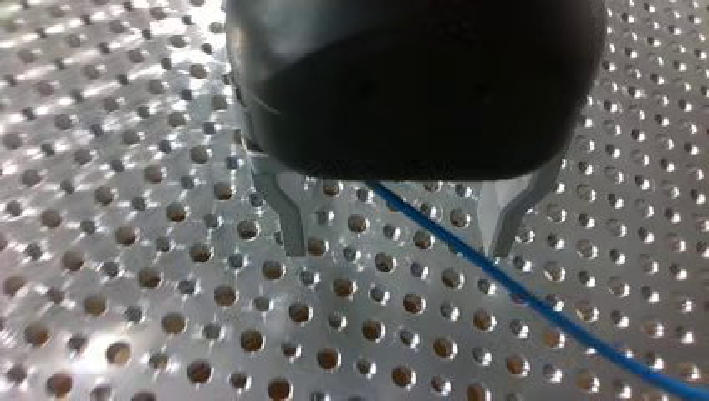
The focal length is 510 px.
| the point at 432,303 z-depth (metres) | 0.201 |
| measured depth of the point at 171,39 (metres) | 0.238 |
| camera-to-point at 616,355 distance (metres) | 0.200 |
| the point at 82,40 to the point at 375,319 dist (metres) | 0.181 |
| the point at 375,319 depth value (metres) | 0.195 |
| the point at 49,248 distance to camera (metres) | 0.188 |
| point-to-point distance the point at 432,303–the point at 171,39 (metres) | 0.169 |
